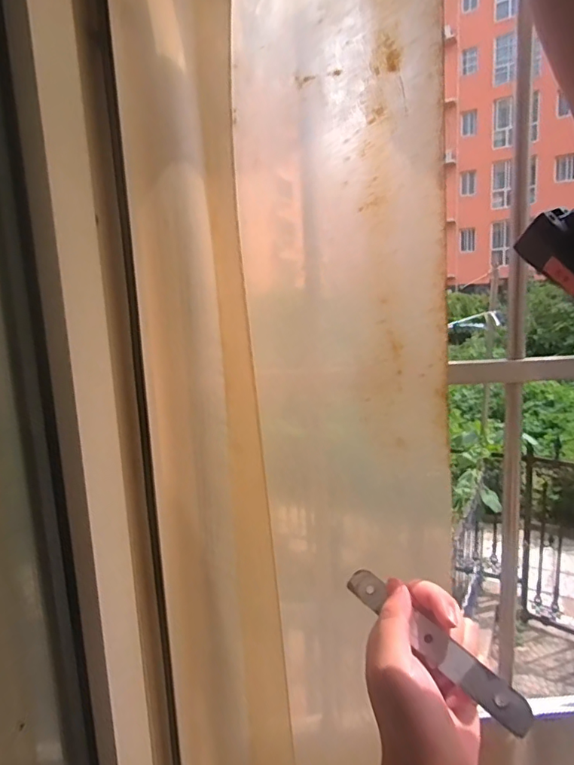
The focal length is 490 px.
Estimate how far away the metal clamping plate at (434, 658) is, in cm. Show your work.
Opposite edges: (350, 579), (530, 728)
Real size ≈ 15.7 cm
Apparent size = √((530 − 350)² + (728 − 579)²) = 234 px
Depth = focal length × real size / apparent size = 490 × 15.7 / 234 = 32.9 cm
